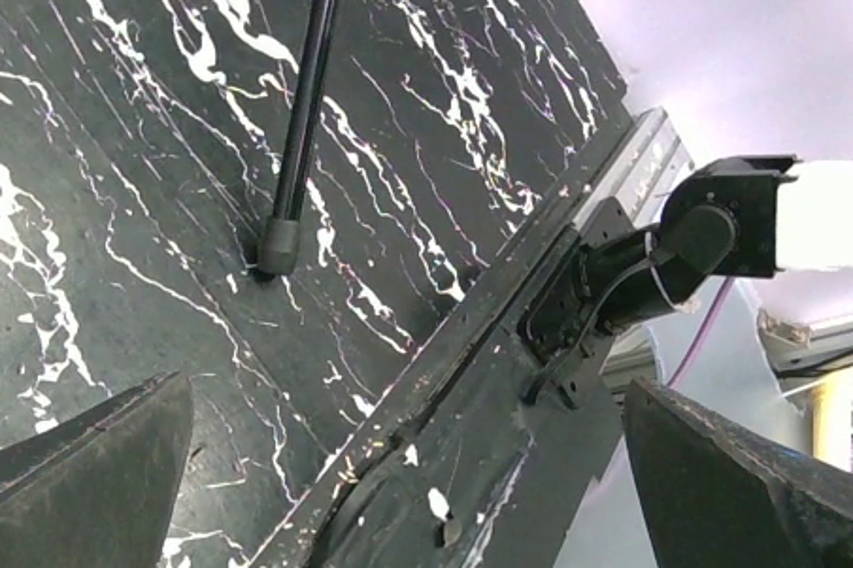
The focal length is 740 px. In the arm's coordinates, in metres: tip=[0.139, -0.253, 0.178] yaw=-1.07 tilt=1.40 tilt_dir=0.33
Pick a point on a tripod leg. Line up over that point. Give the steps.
Tripod leg: pixel (314, 53)
Spot straight below the gripper: (76, 505)
Error right in the picture ≈ 0.035 m
Error up in the picture ≈ 0.184 m
Picture right, in the arm's axes = (cos(yaw), sin(yaw)) = (cos(-1.07), sin(-1.07)) = (0.480, -0.877)
Picture up, in the arm's axes = (-sin(yaw), cos(yaw)) = (0.877, 0.480)
Move = error right × picture right + error up × picture up = 0.035 × (0.480, -0.877) + 0.184 × (0.877, 0.480) = (0.178, 0.058) m
Target = tip + move = (0.139, -0.253) + (0.178, 0.058) = (0.317, -0.195) m
Length of the move = √(0.178² + 0.058²) = 0.187 m
Lined up before moving (within 0.02 m)? 0.187 ≥ 0.02, so no
